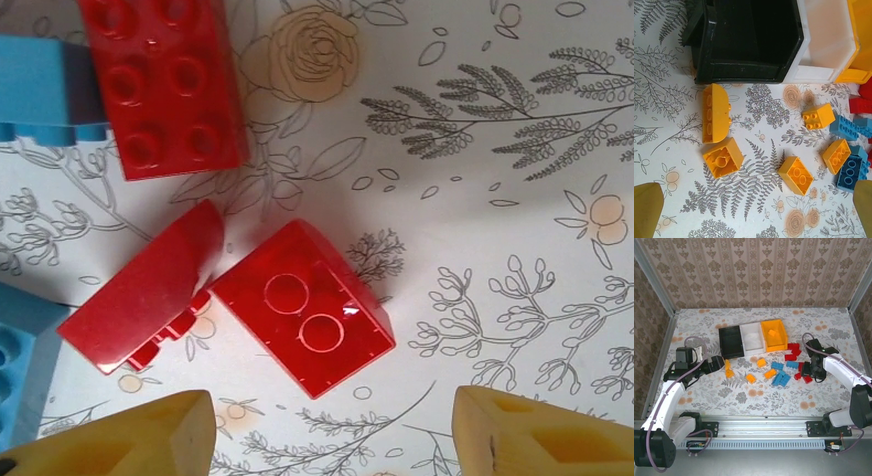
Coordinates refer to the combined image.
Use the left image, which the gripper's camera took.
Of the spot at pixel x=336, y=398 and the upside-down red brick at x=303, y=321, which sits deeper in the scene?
the spot at pixel x=336, y=398
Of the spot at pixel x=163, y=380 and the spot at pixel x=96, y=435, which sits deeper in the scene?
the spot at pixel x=163, y=380
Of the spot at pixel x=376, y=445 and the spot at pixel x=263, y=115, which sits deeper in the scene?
the spot at pixel x=376, y=445
